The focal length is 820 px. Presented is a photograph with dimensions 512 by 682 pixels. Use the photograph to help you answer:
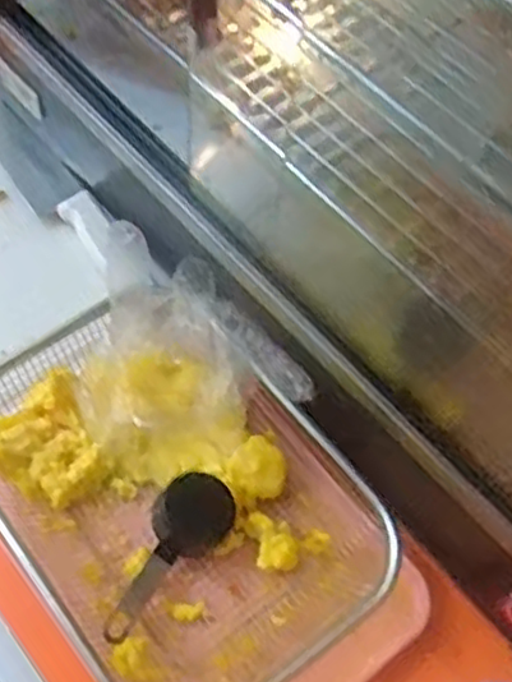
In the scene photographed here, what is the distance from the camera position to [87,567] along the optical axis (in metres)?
0.58

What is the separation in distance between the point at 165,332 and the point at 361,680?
269 millimetres

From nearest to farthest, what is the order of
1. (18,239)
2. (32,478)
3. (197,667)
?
1. (197,667)
2. (32,478)
3. (18,239)

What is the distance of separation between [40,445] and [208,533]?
0.464 feet

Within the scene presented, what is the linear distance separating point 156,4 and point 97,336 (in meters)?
0.26

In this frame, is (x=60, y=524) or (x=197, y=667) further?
(x=60, y=524)

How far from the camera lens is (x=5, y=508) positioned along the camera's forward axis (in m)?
0.58

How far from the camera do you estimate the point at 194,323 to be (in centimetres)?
57.1

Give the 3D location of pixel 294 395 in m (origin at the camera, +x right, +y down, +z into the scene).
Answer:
(0.026, 0.037, 0.558)

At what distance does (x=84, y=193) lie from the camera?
2.392 ft

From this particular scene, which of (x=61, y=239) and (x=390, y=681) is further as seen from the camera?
(x=61, y=239)

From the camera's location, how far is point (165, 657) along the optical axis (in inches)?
20.71

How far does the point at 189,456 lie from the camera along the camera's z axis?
2.038 feet

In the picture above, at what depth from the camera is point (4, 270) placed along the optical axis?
0.72m

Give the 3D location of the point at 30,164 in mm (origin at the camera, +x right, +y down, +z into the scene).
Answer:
(-211, -165, 762)

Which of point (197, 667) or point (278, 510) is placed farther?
point (278, 510)

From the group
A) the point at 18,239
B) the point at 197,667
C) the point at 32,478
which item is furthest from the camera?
the point at 18,239

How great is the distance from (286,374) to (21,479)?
20.6cm

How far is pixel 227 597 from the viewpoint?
22.32 inches

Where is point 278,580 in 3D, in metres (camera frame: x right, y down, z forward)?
(0.016, 0.168, 0.573)

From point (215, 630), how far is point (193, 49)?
36.9 centimetres

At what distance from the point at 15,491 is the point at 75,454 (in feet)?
0.17

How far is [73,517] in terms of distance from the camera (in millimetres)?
587
